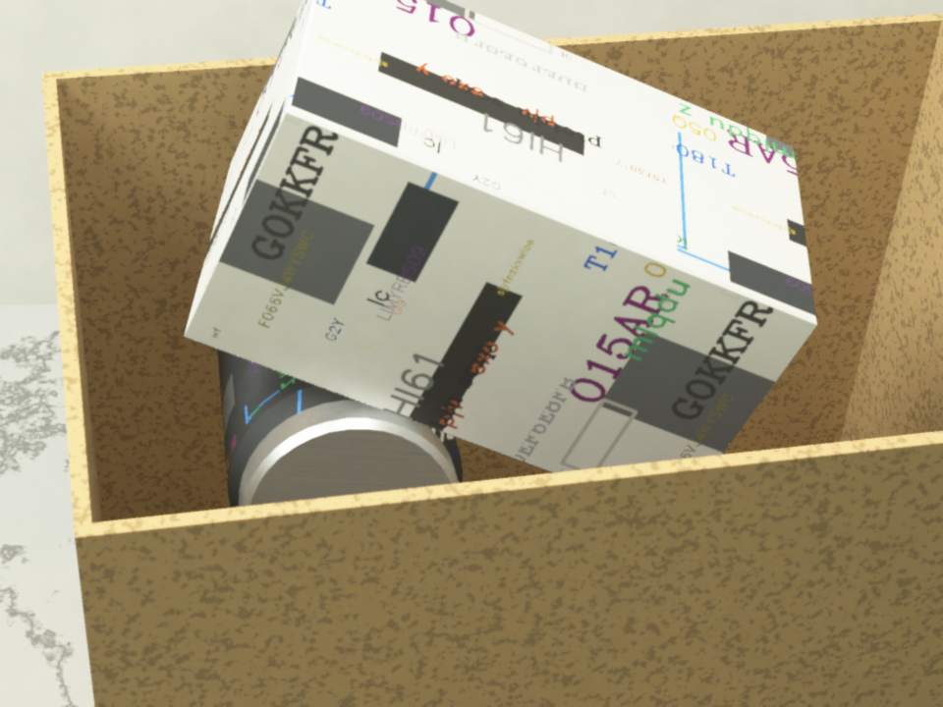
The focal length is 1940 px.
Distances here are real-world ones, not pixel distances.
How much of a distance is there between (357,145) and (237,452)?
4.36 inches

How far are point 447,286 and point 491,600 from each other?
0.272 ft

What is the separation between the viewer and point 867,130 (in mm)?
674

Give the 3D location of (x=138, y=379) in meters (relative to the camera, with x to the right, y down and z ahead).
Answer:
(-0.117, 0.009, 0.681)

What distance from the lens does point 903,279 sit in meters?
0.701

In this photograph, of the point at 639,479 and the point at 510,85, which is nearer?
the point at 639,479

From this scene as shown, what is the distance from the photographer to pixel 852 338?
74.0cm

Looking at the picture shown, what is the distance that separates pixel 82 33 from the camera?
0.974m

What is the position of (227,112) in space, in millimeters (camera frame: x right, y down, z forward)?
(-78, -77, 616)

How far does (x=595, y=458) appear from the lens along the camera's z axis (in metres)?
0.546

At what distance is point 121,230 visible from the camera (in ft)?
2.092

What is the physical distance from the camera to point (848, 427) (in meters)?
0.766

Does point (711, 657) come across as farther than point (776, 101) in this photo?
No

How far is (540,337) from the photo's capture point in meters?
0.519

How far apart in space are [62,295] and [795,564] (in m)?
0.207

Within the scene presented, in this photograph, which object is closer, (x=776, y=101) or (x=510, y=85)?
(x=510, y=85)

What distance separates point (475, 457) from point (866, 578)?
0.801 ft

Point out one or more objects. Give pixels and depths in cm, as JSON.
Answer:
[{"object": "box", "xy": [505, 242], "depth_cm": 50.0}]
